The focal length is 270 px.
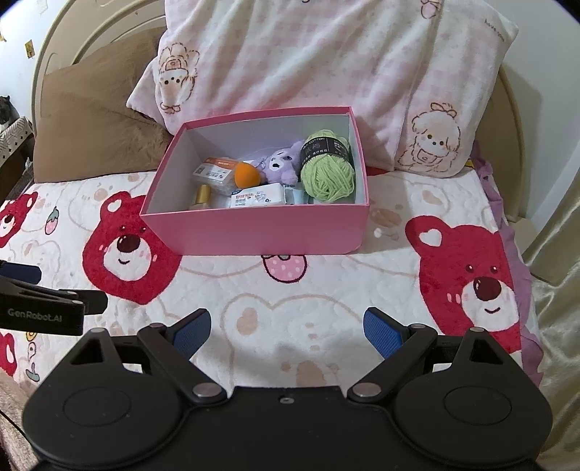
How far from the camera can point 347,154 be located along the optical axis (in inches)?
15.39

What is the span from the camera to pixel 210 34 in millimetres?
332

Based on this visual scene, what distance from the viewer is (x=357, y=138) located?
1.120 feet

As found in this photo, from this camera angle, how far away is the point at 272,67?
375mm

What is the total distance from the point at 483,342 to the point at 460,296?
298mm

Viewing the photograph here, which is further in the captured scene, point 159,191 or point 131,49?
point 131,49

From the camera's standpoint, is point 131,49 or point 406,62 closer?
point 406,62

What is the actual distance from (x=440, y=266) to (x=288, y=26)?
438mm

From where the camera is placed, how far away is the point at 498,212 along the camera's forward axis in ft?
1.200

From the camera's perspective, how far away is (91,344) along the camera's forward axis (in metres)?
0.068

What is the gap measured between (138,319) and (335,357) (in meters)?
0.276

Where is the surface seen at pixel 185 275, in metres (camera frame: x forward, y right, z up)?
(0.379, -0.149, -0.035)

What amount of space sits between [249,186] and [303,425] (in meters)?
0.389

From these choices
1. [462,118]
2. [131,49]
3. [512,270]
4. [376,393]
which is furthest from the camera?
[131,49]

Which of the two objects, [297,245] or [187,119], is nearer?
[297,245]

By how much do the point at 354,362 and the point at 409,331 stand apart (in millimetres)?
223

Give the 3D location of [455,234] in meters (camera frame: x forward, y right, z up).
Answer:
(0.360, 0.262, 0.027)

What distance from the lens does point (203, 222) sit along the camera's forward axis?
319 mm

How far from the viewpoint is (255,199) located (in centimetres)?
38.7

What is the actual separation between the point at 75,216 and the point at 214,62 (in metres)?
0.438

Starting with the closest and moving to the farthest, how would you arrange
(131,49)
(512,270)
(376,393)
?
(376,393), (512,270), (131,49)

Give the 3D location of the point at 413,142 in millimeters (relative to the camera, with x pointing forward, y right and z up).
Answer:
(394, 215, 185)

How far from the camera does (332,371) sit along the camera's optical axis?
0.287 m
